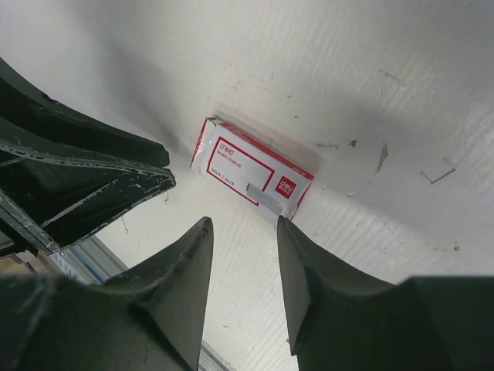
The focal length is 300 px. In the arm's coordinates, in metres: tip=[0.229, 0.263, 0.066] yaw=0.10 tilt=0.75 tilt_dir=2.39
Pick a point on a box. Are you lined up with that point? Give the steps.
Box: at (272, 185)
Where the gripper would land if lowered vertically: (276, 201)
Error right in the picture ≈ -0.004 m
Error up in the picture ≈ 0.008 m
Picture right, in the arm's axes = (cos(yaw), sin(yaw)) = (cos(0.10), sin(0.10)) = (0.995, 0.100)
Picture up, in the arm's axes = (-sin(yaw), cos(yaw)) = (-0.100, 0.995)
Move = error right × picture right + error up × picture up = -0.004 × (0.995, 0.100) + 0.008 × (-0.100, 0.995) = (-0.005, 0.008) m
New position = tip + move = (0.229, 0.263) + (-0.005, 0.008) = (0.224, 0.271) m
Length of the move = √((-0.005)² + 0.008²) = 0.009 m
Lined up (within 0.02 m)? 0.009 < 0.02, so yes
